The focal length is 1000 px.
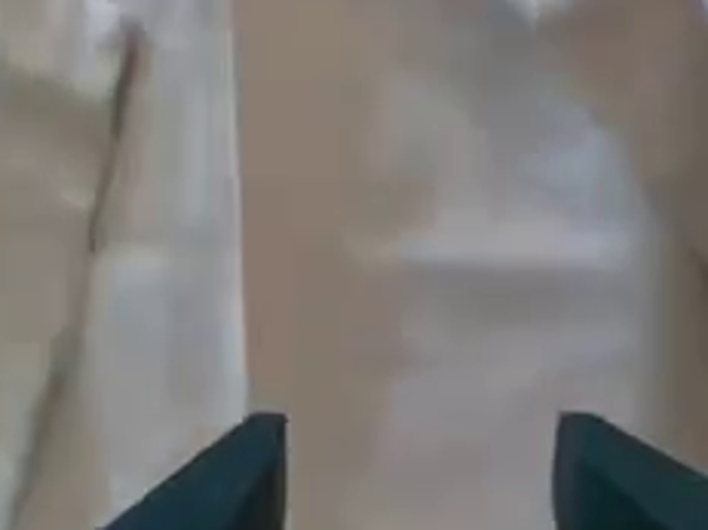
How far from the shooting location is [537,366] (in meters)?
0.197

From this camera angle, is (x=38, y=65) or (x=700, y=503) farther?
(x=38, y=65)

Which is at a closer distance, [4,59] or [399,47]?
[399,47]

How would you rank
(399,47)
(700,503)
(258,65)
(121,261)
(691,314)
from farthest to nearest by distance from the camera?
(121,261), (258,65), (399,47), (691,314), (700,503)

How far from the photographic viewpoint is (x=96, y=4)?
28.1 cm

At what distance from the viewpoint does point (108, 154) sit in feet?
0.924

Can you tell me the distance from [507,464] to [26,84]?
0.636 ft

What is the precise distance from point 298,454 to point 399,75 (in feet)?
0.308

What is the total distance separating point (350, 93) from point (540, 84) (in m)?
0.048

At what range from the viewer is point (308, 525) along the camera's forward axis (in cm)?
24.1

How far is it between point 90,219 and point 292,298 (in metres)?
0.082

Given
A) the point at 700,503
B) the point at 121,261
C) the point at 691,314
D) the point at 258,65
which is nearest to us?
the point at 700,503

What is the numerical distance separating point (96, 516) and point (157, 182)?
0.105m

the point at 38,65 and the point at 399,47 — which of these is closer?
the point at 399,47

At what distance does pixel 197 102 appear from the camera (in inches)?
10.08

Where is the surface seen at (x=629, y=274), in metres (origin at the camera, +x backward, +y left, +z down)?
(-0.183, -0.050, 0.002)

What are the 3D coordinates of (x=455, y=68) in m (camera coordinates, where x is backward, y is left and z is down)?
(-0.206, -0.021, -0.040)

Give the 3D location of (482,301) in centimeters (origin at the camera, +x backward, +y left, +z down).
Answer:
(-20.4, -2.6, 0.8)

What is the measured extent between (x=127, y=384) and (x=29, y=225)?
0.215 ft

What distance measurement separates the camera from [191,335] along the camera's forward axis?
0.866 ft

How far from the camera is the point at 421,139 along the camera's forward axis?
0.696 ft

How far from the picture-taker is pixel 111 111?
279mm

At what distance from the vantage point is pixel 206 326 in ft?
0.854
